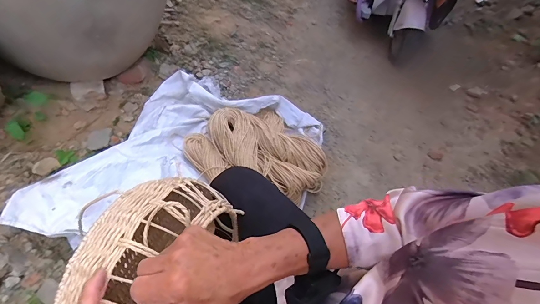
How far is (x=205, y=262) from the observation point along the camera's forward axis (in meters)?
0.283

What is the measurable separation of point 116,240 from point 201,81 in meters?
1.197

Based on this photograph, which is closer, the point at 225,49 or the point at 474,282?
the point at 474,282

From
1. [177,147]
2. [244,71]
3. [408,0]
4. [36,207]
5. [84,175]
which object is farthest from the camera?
[408,0]

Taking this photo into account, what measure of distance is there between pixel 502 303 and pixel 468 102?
199.2cm

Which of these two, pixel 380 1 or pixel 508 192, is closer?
pixel 508 192

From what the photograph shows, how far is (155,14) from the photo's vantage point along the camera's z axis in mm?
1285

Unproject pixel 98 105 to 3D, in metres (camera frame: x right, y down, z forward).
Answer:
(-0.718, -0.195, 1.216)

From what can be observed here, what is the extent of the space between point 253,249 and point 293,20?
8.103 ft

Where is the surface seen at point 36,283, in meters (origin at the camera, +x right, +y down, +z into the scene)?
(-0.591, 0.333, 0.734)

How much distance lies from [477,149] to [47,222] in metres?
1.781

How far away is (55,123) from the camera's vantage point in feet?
3.850

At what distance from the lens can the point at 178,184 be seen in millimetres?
418

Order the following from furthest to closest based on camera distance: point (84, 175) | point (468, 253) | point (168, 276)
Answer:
point (84, 175), point (168, 276), point (468, 253)

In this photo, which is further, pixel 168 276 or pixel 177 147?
pixel 177 147

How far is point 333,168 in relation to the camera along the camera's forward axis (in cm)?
125.9

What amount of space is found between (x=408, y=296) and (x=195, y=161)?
933 mm

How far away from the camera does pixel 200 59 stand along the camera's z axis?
1.618 meters

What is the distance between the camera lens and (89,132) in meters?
1.134

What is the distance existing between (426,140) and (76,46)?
1601mm

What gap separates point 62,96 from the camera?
3.931ft

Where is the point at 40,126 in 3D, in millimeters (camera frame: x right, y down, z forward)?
(-903, -99, 1143)

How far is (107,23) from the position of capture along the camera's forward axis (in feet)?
3.324
